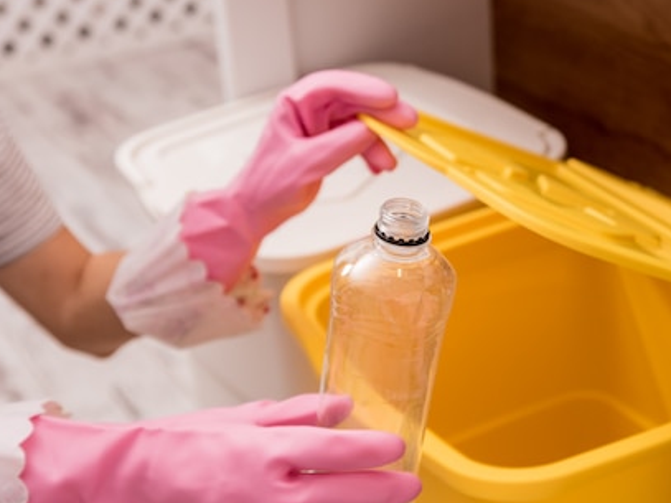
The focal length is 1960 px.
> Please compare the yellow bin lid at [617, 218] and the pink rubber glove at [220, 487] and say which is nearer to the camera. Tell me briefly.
Going with the pink rubber glove.
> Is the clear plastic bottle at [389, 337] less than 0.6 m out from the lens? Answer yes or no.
No
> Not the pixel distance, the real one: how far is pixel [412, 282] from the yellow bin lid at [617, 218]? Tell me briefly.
Estimated: 0.18 m.
